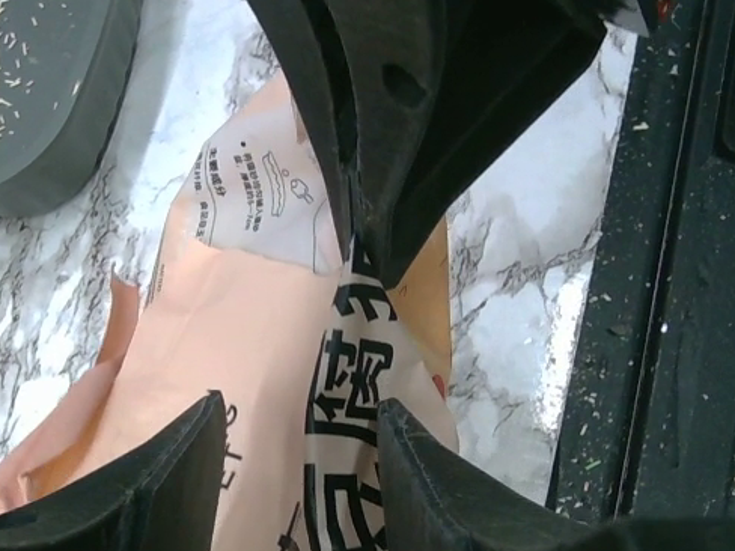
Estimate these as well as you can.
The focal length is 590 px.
Should the hand be moved left or right to match up with the litter box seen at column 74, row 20? I'd say left.
Distance the end effector must still advance to draw even with the litter box? Roughly 31 centimetres ahead of the tips.
